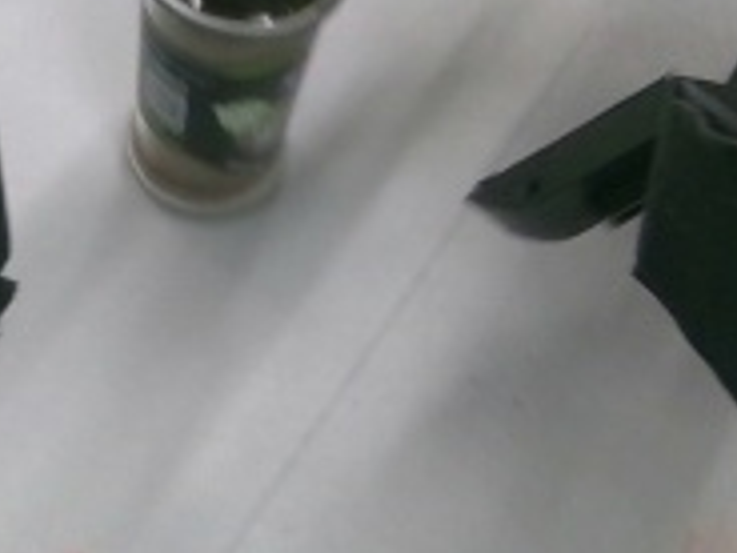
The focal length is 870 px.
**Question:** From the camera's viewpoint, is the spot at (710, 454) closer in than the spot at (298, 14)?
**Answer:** No.

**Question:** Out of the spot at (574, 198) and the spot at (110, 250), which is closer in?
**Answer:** The spot at (574, 198).

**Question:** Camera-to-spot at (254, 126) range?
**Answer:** 7.3 inches.

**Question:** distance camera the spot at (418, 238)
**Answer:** 9.2 inches.

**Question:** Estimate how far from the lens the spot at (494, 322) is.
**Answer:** 9.0 inches.

